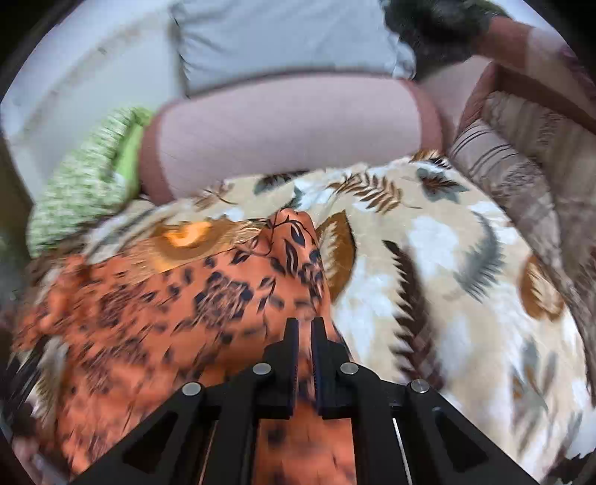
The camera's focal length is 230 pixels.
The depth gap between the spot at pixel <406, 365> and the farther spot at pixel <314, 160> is 257 mm.
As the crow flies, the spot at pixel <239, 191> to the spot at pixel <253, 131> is 137 mm.
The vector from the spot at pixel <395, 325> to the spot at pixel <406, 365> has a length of 49 mm.
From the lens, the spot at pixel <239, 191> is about 433 mm away.
